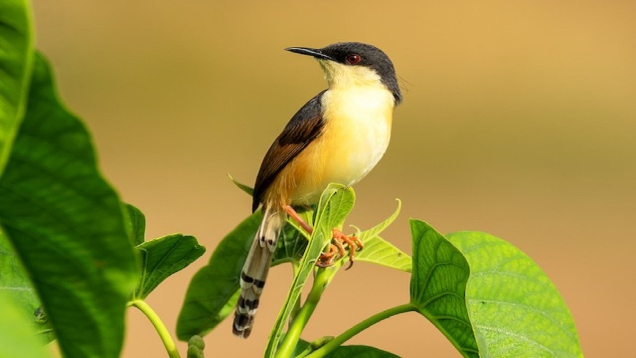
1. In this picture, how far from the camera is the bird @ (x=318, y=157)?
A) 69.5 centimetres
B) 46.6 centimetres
B)
